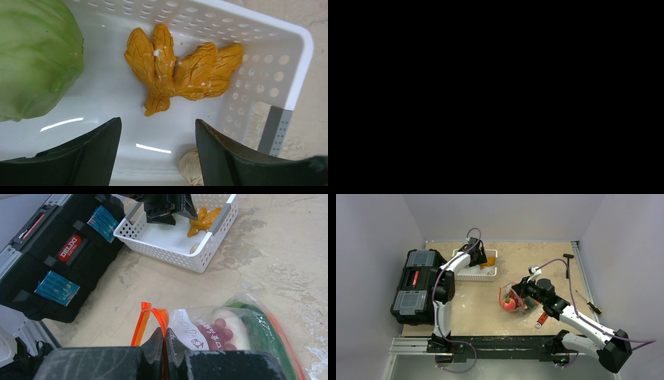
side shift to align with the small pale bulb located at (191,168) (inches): right by 1.4
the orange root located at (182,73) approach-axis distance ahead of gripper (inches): 2.1
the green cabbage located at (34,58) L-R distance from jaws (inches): left by 2.4
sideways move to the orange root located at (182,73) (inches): right by 1.0
